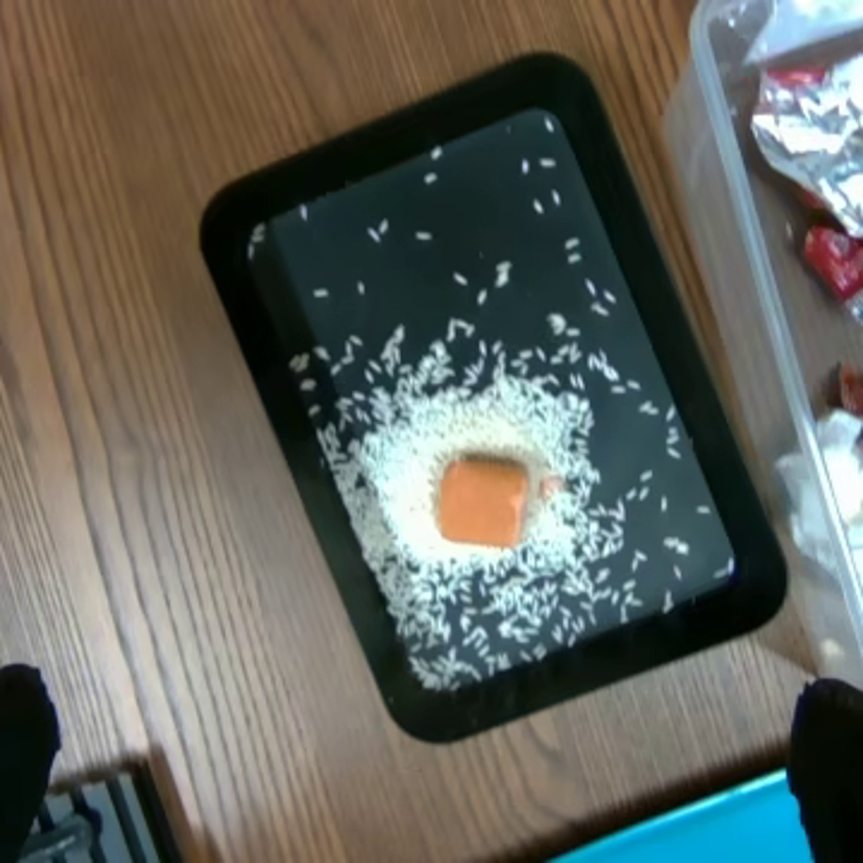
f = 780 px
How far are the gripper fingertips from the orange cube?
A: 262mm
B: 515mm
A: 262mm

How far are the gripper fingertips from the black tray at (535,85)?
A: 185mm
B: 340mm
B: 340mm

